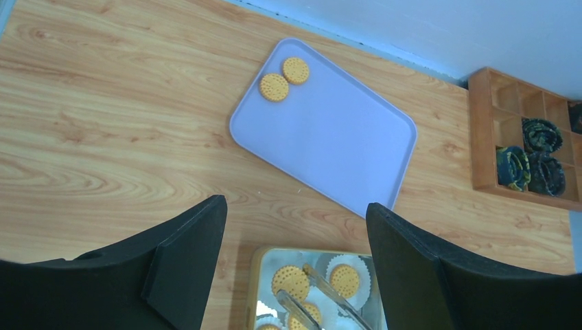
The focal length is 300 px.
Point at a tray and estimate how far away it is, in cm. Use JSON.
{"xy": [329, 137], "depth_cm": 50.6}
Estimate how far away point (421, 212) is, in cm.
54.3
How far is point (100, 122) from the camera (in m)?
0.391
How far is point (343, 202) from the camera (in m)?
0.490
